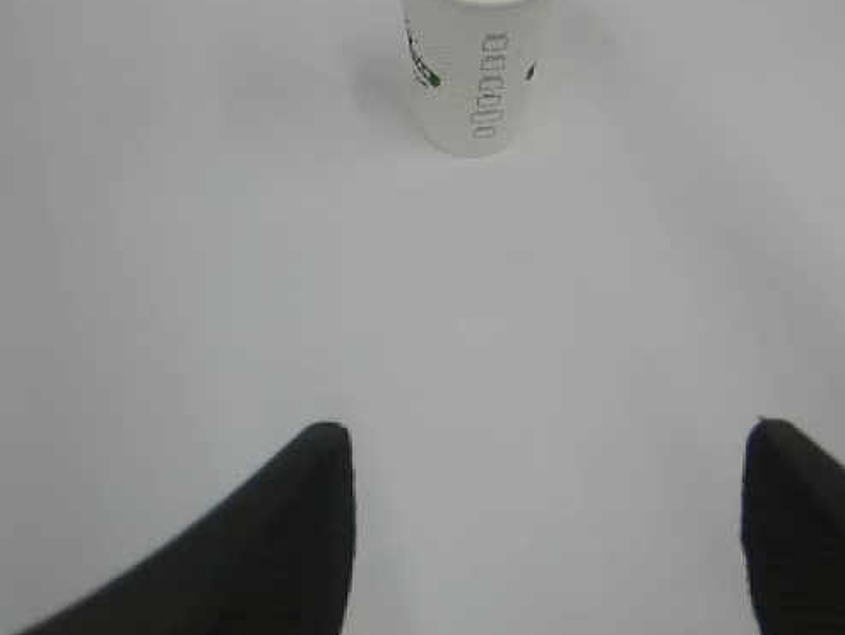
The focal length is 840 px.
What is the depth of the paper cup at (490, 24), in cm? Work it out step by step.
Actual size ≈ 6.8 cm
Edge pixels: (406, 24), (543, 24)
Size in pixels = 543 − 406 = 137 px
Depth = focal length × actual size / size in pixels = 840 × 6.8 / 137 = 41.7 cm
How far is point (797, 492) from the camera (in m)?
0.10
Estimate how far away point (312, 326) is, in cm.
40.3
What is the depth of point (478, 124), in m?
0.46
